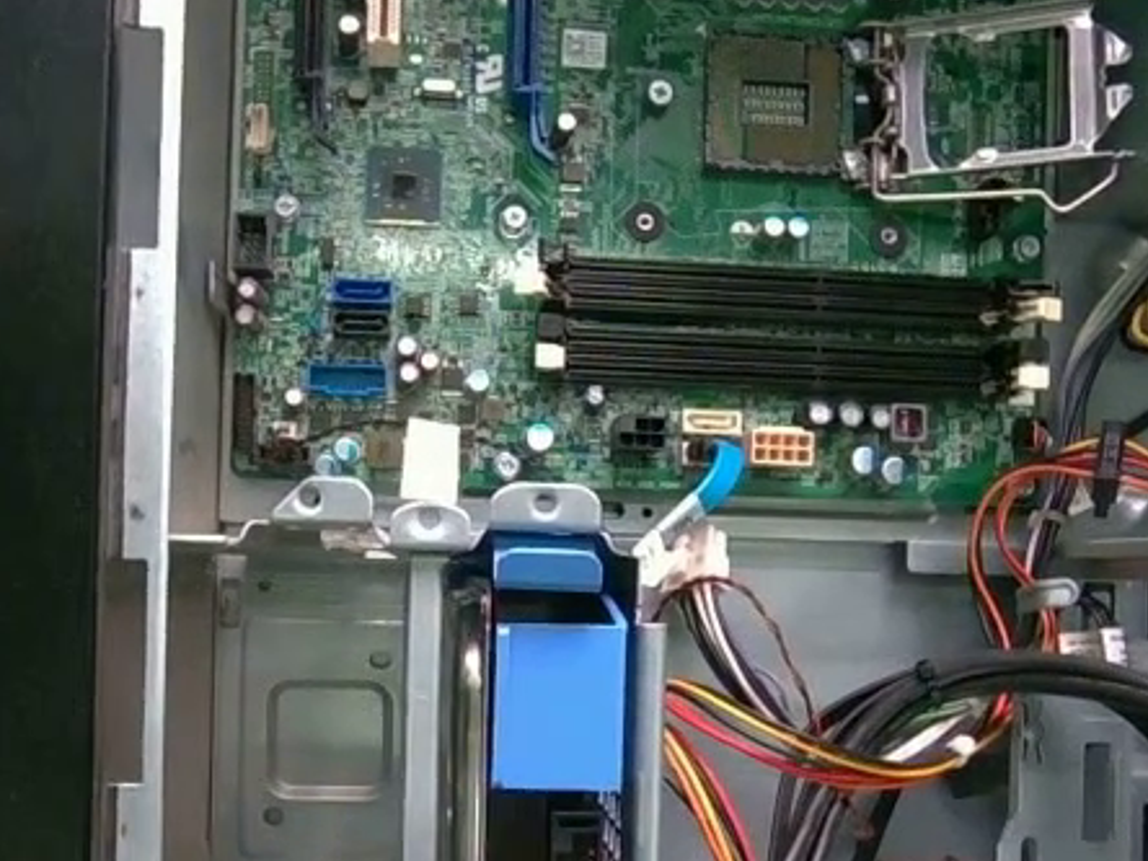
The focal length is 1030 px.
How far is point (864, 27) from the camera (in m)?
0.314
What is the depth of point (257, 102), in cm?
30.1
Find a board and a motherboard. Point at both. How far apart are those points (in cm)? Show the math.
Board: pixel (394, 187), depth ≈ 30.4 cm
Motherboard: pixel (562, 215), depth ≈ 30.9 cm
Gap in the image plane ≈ 5.1 cm
Depth gap = 30.9 - 30.4 = 0.5 cm
Distance = √(gap in the image plane² + depth gap²) = √(5.1² + 0.5²) = 5.1 cm
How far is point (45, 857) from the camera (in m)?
0.141
